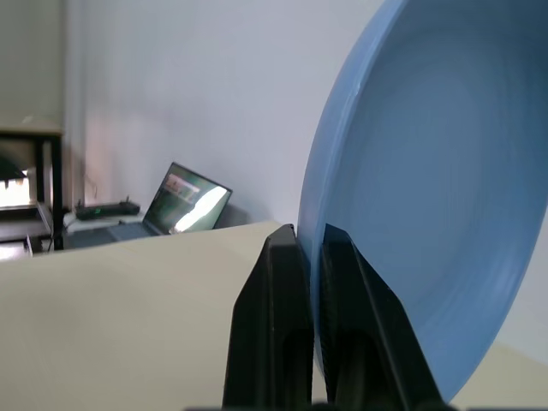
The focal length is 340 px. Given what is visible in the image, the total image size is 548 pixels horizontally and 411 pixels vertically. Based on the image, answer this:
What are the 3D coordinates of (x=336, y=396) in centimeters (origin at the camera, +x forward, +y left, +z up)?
(6.9, -1.4, -3.9)

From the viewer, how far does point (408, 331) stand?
63mm

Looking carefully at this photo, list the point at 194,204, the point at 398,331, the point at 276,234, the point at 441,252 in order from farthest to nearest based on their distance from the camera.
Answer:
the point at 194,204 > the point at 441,252 > the point at 276,234 > the point at 398,331

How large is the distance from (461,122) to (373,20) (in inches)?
3.40

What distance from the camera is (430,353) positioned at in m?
0.162

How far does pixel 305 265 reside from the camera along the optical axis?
0.076m

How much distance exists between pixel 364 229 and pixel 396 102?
4.7 centimetres

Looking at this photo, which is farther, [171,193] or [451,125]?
[171,193]

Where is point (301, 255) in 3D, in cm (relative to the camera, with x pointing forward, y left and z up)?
(7.4, -0.7, -1.1)

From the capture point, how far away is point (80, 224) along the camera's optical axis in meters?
0.934

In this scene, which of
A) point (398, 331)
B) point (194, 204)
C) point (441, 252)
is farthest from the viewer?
point (194, 204)

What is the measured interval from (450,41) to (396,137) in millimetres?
39

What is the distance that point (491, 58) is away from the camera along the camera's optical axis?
0.453ft

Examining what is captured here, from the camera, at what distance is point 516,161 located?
6.68 inches

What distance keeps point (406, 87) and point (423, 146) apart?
0.029 metres

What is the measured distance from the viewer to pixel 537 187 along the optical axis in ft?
0.563

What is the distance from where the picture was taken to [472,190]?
0.170m

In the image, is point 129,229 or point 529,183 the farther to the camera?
point 129,229

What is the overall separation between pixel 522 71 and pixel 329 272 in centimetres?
14.6

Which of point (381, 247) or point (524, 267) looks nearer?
point (381, 247)

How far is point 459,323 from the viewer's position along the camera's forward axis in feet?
0.559

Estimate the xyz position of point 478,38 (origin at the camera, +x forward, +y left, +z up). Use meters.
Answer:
(0.127, -0.079, 0.064)

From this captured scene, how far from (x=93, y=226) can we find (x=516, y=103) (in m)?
0.998
